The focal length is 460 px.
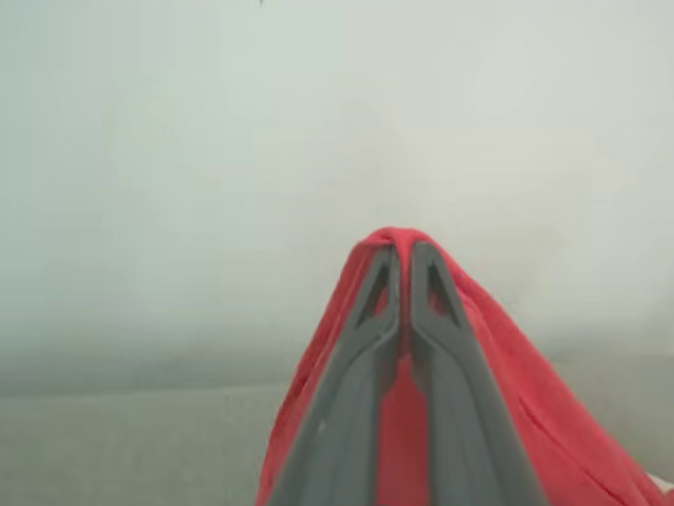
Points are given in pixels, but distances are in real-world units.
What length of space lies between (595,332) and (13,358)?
27.68 inches

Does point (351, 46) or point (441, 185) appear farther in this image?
point (441, 185)

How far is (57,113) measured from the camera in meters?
0.32

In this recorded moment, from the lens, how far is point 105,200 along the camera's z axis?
0.36 meters

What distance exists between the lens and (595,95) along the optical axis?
405 mm

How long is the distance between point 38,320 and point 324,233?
24.4 centimetres

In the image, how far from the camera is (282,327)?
1.552 feet

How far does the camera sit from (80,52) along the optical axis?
29.9 cm

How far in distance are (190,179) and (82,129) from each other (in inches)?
2.97

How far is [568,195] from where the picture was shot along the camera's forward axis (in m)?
0.47

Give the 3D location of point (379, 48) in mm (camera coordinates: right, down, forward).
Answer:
(33, -155, 338)

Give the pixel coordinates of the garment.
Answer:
(548, 448)

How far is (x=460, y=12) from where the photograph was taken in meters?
0.34

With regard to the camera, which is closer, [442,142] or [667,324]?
[442,142]

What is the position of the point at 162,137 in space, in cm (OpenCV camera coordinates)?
(-12.3, -8.3, 34.0)

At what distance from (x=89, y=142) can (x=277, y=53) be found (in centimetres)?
14.3

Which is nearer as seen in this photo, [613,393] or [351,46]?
[351,46]

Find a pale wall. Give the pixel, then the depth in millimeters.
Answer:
(363, 76), 347 millimeters

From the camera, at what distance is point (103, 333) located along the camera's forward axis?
0.42 metres
